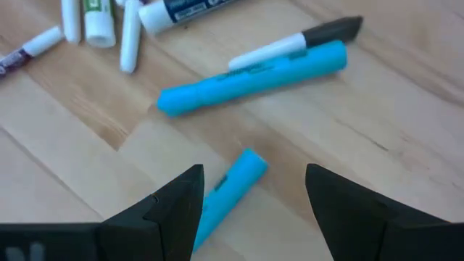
Question: From the camera, how far is the blue marker at column 308, row 64? (in millimetres) Roughly is fine.
Answer: 140 millimeters

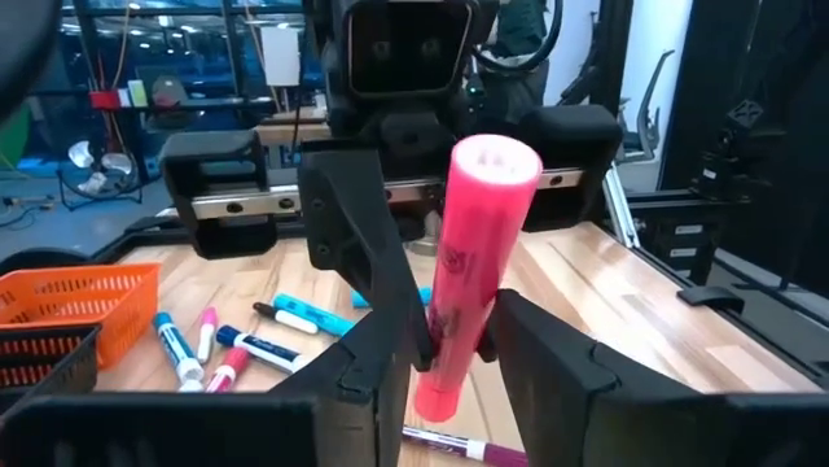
Question: From the camera, how far is the pink marker at column 209, row 315? (in millimetres) Roughly is fine.
Answer: 436 millimeters

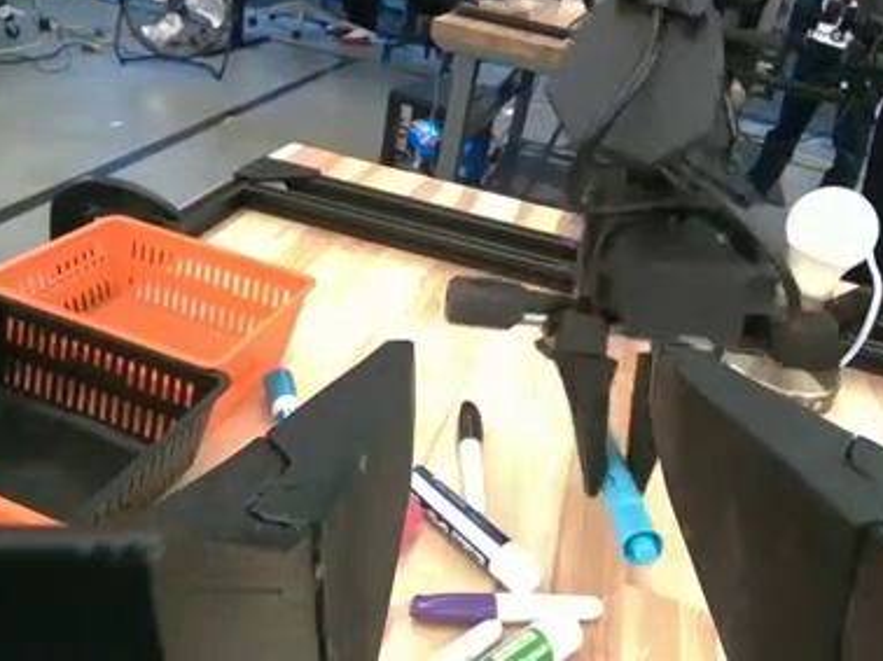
Question: From the camera, how far is the blue marker at column 638, row 540? (in millimetres) Roughly is fine.
Answer: 338 millimeters

